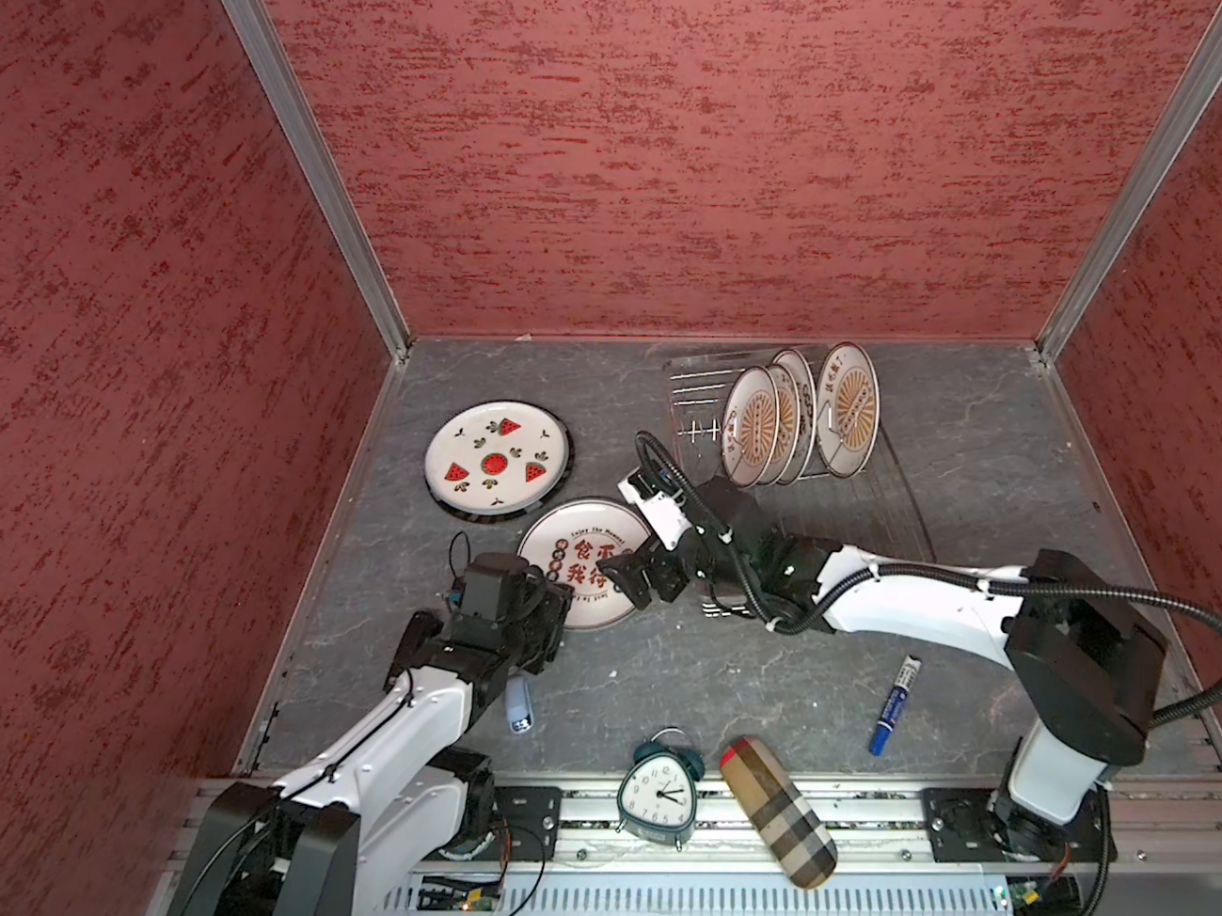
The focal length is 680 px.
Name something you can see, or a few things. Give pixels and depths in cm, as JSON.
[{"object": "dark striped rim plate", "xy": [494, 460], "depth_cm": 104.1}, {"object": "watermelon pattern plate", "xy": [494, 457], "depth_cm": 104.2}, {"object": "plaid cylindrical case", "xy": [809, 857], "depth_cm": 70.6}, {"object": "aluminium front rail", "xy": [880, 829], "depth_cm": 76.7}, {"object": "teal alarm clock", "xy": [657, 791], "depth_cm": 73.6}]
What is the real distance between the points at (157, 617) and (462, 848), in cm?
39.8
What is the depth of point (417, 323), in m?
1.269
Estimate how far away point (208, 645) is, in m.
0.788
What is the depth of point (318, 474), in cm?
102.6
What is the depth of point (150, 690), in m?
0.700
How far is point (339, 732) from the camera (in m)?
0.819
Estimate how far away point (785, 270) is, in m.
1.156
